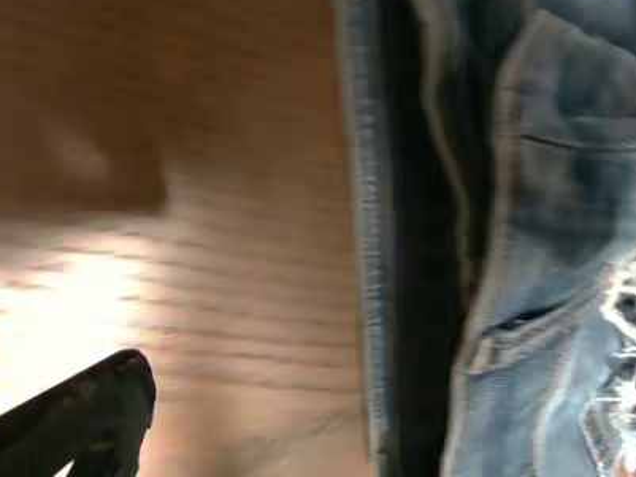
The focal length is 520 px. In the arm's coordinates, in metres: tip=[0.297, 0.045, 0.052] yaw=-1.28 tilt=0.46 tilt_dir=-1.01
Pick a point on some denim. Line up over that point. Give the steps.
Denim: pixel (620, 81)
Going straight down, the gripper lands at: (297, 241)
Offset right in the image ≈ 0.110 m
Offset up in the image ≈ 0.042 m
Image right, in the arm's axes = (cos(yaw), sin(yaw)) = (cos(-1.28), sin(-1.28)) = (0.287, -0.958)
Image up, in the arm's axes = (-sin(yaw), cos(yaw)) = (0.958, 0.287)
Move = offset right × image right + offset up × image up = 0.110 × (0.287, -0.958) + 0.042 × (0.958, 0.287) = (0.072, -0.093) m
Goal = tip + move = (0.297, 0.045) + (0.072, -0.093) = (0.369, -0.048) m
Length of the move = √(0.072² + (-0.093)²) = 0.118 m
Lined up already (within 0.02 m)? 0.118 ≥ 0.02, so no
